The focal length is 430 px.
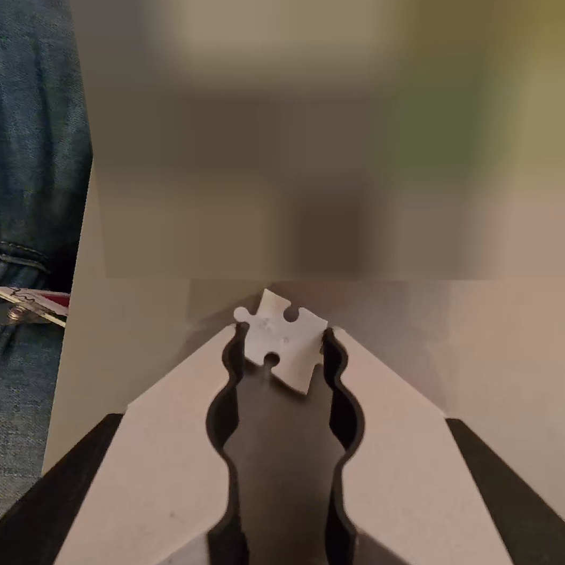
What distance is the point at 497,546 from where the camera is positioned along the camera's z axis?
60 mm

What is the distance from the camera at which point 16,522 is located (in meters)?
0.064

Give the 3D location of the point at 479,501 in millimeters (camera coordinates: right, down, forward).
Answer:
(35, 39, 68)

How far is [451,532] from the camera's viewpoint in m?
0.062

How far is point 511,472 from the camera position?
7.4 cm

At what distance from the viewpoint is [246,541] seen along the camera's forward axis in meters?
0.127

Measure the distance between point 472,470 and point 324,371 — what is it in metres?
0.057

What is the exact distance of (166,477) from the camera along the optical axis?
73mm

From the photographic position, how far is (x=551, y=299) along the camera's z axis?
0.520ft

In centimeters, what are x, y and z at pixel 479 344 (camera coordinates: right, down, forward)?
(7.1, 2.4, 15.3)

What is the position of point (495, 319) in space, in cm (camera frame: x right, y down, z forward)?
(7.8, 1.6, 15.7)

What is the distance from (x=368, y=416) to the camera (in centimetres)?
8.9

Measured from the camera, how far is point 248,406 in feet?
0.489
